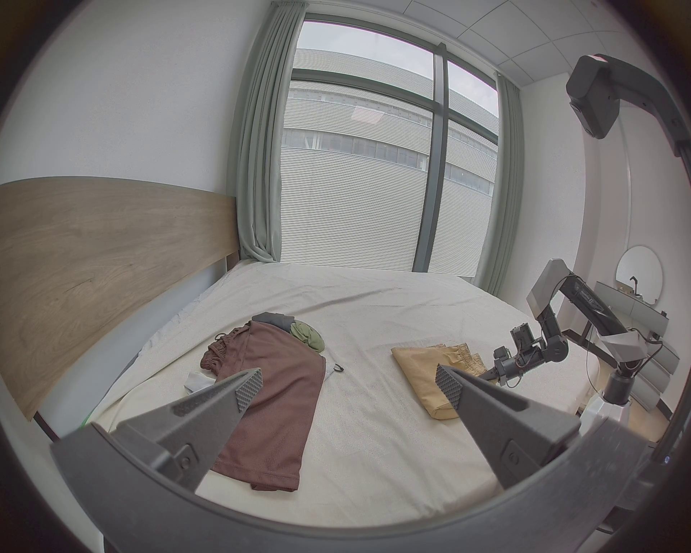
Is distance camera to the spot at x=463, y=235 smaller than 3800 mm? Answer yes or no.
yes
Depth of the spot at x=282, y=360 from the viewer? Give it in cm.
42.7
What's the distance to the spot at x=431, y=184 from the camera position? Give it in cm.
153.9
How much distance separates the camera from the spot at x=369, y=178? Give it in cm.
147.1
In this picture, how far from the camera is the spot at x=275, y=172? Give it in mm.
1159
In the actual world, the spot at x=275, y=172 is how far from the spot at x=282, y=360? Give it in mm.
1234
